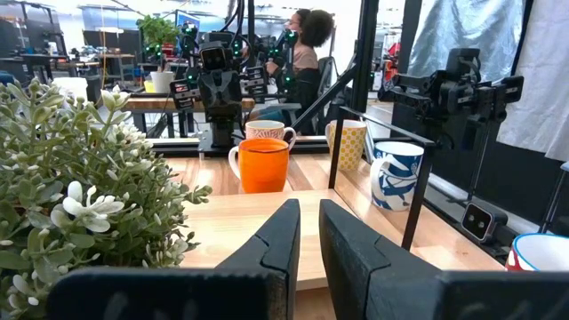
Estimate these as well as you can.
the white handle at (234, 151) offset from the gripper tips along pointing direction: 0.416 m
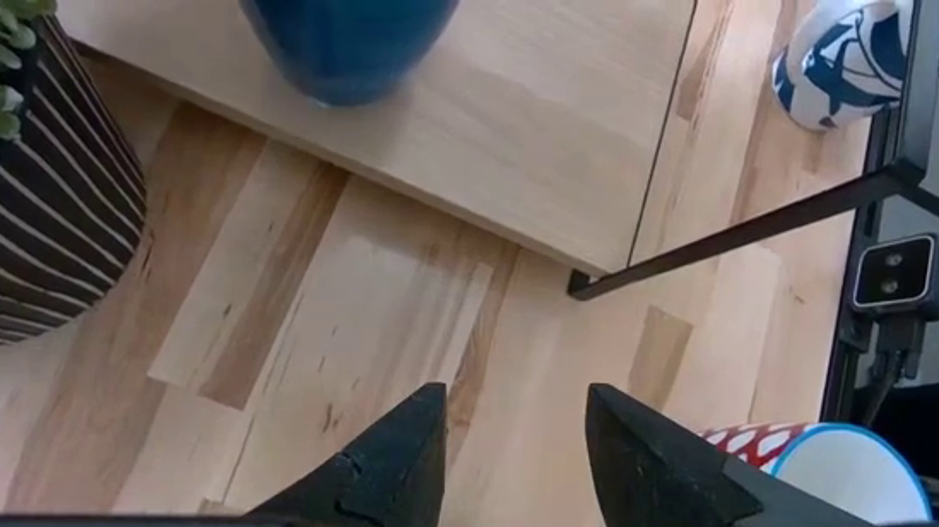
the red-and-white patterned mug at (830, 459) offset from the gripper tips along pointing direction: 0.093 m
